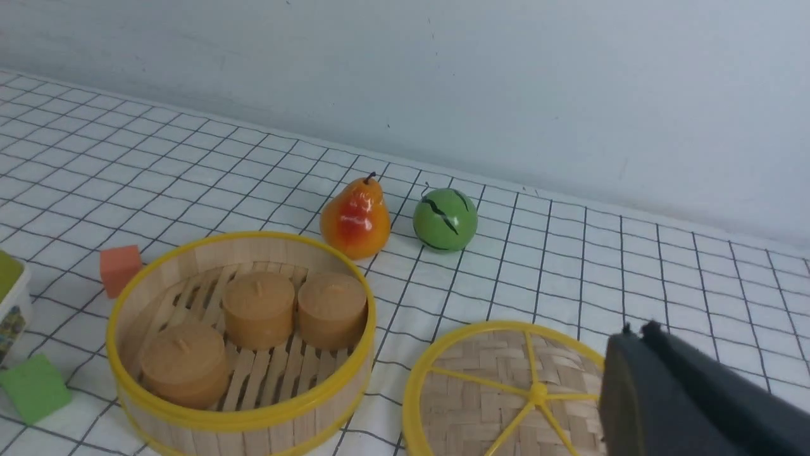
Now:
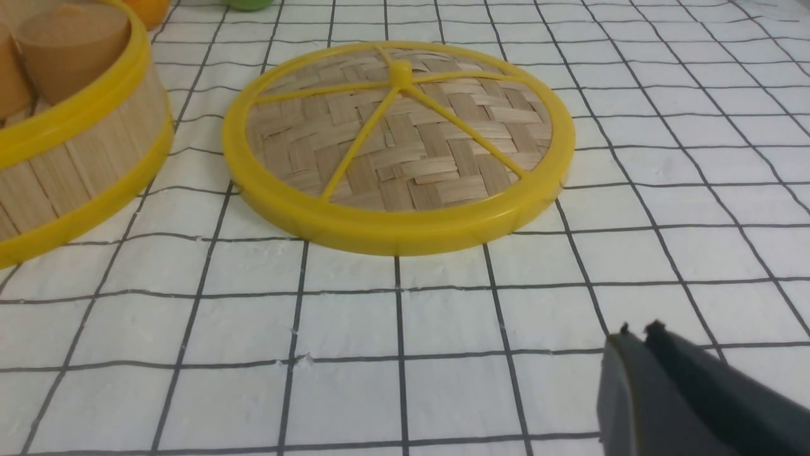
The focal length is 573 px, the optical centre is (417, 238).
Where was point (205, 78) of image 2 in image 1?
[398, 319]
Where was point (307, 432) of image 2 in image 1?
out of view
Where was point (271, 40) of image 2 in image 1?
[450, 290]
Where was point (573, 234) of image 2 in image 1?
out of view
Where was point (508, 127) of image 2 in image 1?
out of view
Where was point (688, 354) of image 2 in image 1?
on the gripper
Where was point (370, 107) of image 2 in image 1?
[510, 413]
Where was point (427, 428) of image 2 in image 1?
out of view
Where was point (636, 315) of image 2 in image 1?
out of view
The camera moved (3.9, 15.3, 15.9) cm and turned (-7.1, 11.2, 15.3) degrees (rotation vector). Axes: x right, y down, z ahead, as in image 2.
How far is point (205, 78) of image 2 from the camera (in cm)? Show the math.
Match in image 1: (398, 319)
Lens distortion: small
With the camera's turn undone = (398, 319) rotated by (7.1, -11.2, -15.3) degrees = (299, 266)
Disparity in y = 266 - 78 = 188 px
Pixels from centre = 266 - 238 = 28 px
Depth = (focal length * move down - pixels from centre * move ahead) / disparity = (573 * 15.3 - 28 * 15.9) / 188 = (8766.9 - 445.2) / 188 = 8321.7 / 188 = 44.3 cm
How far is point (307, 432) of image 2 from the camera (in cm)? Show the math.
Match in image 1: out of view, so can't triangulate
Depth ≈ 23.1 cm
